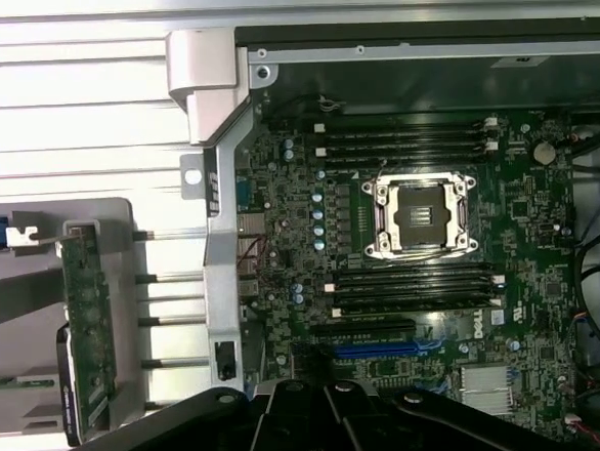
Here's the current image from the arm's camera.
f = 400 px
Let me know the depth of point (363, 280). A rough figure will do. Around 14 inches.
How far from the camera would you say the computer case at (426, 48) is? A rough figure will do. Around 8 inches.
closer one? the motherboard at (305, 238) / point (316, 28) Point (316, 28).
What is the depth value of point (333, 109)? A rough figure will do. Around 13 inches.
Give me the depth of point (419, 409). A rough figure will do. Around 4 inches.
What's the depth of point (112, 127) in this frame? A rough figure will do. Around 14 inches.
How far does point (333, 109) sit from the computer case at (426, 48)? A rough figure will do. Around 5 inches.
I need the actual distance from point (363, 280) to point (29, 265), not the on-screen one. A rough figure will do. Around 12 inches.
